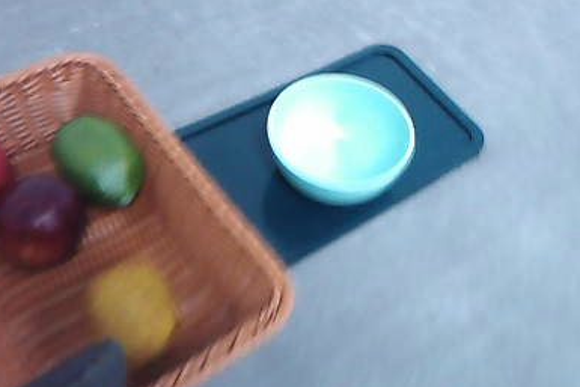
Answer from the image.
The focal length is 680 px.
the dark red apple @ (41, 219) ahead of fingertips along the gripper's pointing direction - 32.2 cm
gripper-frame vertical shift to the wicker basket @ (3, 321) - Down by 17.8 cm
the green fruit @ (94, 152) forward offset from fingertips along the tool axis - 37.5 cm
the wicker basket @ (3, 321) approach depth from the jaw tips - 30.6 cm
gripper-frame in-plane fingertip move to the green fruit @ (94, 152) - Left by 20.9 cm / down by 7.9 cm
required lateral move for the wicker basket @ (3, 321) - Left
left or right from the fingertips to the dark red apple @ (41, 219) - Left
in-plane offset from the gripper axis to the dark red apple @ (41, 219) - Left by 22.8 cm / down by 10.9 cm
